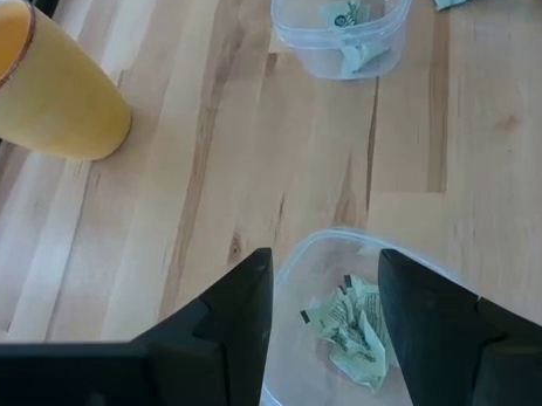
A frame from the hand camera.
(1) Figure out if the end effector must move up or down in its own image frame to point at the orange plastic cup.
Solution: Up
(2) Along the direction of approach, how far does the orange plastic cup lie ahead of the tips?
Solution: 5.3 inches
(3) Is the orange plastic cup right of the gripper or left of it?
Solution: Left
